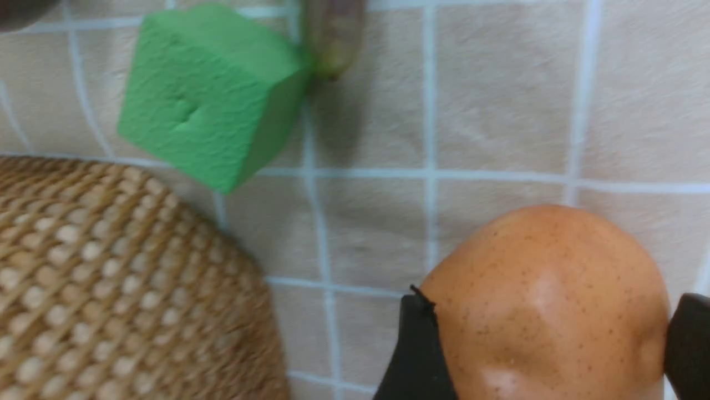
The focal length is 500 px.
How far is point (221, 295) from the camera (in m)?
0.17
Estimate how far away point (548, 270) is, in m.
0.11
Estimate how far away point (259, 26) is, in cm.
14.0
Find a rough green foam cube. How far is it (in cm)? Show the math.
Position in the image: (204, 94)
Endpoints: (134, 55), (288, 132)
Apparent size = √((288 - 134)² + (132 - 55)²) = 172 px
True size ≈ 4.5 cm
Depth = focal length × true size / apparent size = 500 × 4.5 / 172 = 13.1 cm
